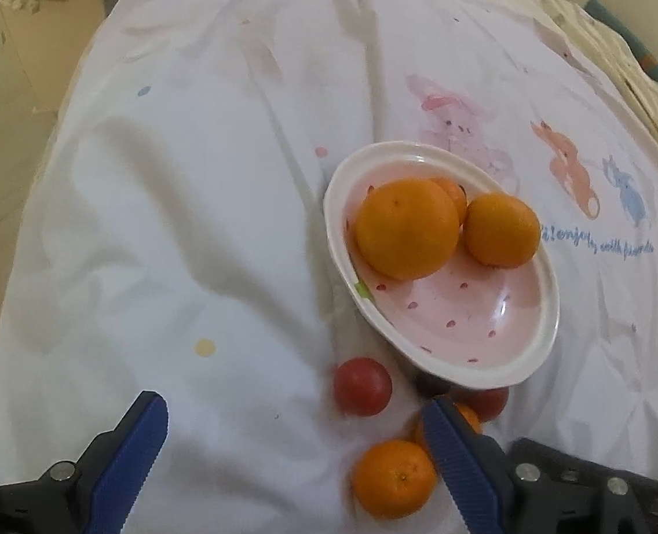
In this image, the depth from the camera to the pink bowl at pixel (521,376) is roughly 7.7 inches.
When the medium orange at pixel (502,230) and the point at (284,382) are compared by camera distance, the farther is the medium orange at pixel (502,230).
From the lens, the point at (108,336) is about 5.9 inches away.
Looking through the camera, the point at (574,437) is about 8.3 inches away.
